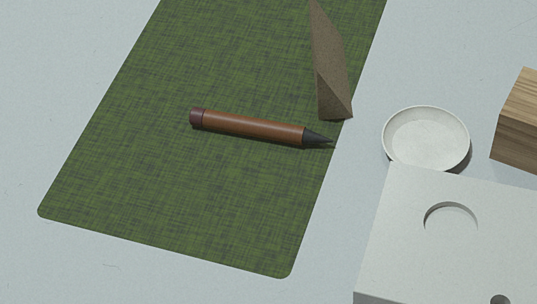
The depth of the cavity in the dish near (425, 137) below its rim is 8 millimetres.
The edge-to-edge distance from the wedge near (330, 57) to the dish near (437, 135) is 30 millimetres.
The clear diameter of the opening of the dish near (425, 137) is 64 millimetres.
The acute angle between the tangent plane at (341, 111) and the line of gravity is 0 deg.
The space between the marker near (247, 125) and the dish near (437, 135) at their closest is 37 millimetres.
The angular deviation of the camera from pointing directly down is 38 deg.
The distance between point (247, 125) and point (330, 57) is 89 millimetres.
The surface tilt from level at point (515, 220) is 0 deg.
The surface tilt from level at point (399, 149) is 0 deg.
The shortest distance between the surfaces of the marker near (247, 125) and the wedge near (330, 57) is 18 millimetres.
